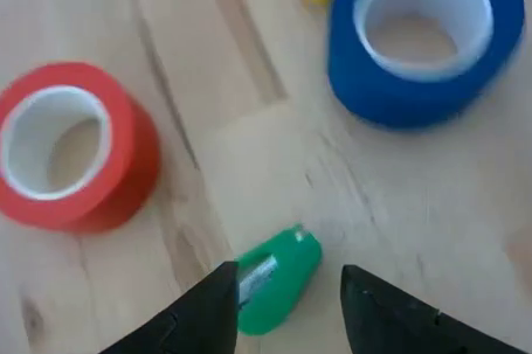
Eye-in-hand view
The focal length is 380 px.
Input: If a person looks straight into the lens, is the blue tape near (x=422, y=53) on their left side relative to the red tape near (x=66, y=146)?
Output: yes
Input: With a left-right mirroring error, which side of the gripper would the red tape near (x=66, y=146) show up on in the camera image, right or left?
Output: right
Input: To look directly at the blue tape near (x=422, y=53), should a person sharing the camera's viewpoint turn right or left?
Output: right
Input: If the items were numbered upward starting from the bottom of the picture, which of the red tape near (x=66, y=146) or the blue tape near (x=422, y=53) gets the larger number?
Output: the blue tape
